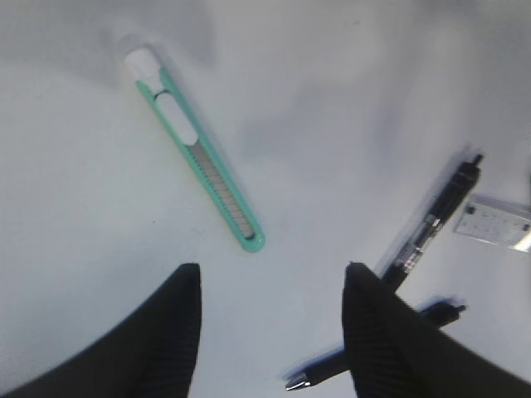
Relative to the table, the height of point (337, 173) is 0.0 in.
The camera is 8.3 in above the table.
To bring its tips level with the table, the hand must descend 4.5 in.
